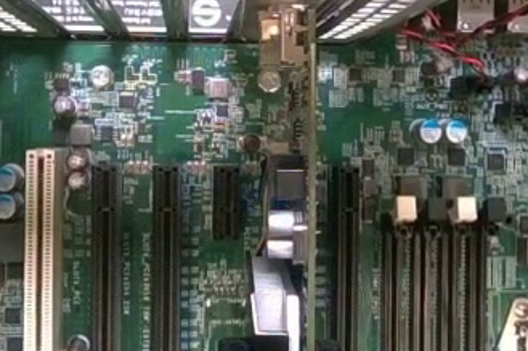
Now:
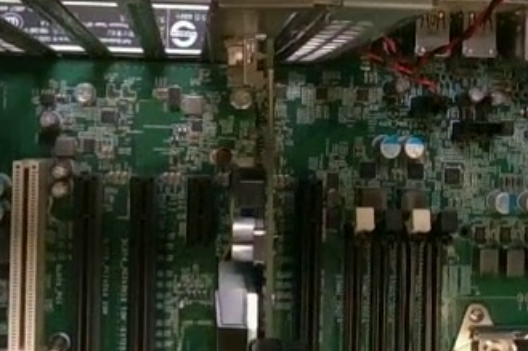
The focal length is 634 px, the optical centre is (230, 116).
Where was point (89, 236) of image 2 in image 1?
[108, 230]
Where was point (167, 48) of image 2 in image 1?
[190, 27]
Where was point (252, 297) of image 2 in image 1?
[292, 296]
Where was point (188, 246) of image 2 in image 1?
[215, 240]
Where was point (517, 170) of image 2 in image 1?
out of view
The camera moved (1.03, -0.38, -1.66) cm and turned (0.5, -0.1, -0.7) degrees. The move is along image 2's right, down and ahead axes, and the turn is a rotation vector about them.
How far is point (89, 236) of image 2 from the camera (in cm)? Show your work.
Same point in image 1: (108, 230)
Lens distortion: small
Corrected for the turn = (108, 230) rotated by (-0.5, 0.1, 0.7) degrees = (108, 234)
Disparity in x = 108 - 89 = 19 px
Pixels from centre = 108 - 230 = -122 px
Depth = (focal length * move right - pixels from centre * move ahead) / disparity = (634 * 1.03 - (-122) * (-1.66)) / 19 = (653.02 - 202.52) / 19 = 450.5 / 19 = 23.7 cm
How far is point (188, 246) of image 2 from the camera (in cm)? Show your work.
Same point in image 1: (215, 240)
Lens distortion: small
Corrected for the turn = (215, 240) rotated by (-0.5, 0.1, 0.7) degrees = (215, 246)
Disparity in x = 215 - 188 = 27 px
Pixels from centre = 215 - 230 = -15 px
Depth = (focal length * move right - pixels from centre * move ahead) / disparity = (634 * 1.03 - (-15) * (-1.66)) / 27 = (653.02 - 24.9) / 27 = 628.12 / 27 = 23.3 cm
